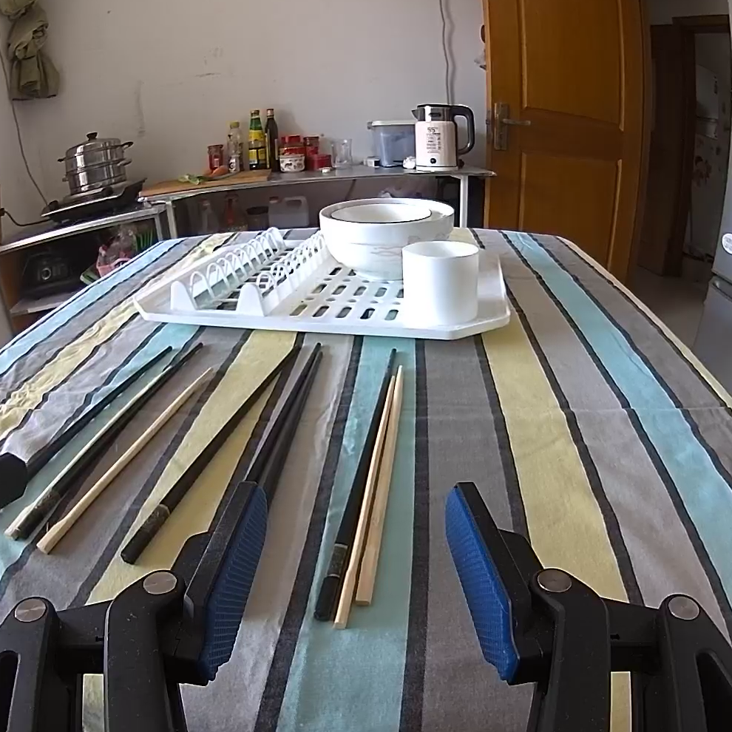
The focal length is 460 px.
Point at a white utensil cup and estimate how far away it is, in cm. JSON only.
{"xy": [439, 269], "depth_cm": 33.7}
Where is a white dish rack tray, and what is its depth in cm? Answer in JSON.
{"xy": [333, 296], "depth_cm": 43.8}
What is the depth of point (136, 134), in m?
1.439
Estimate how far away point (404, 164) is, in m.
1.407
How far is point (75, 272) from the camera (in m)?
1.342
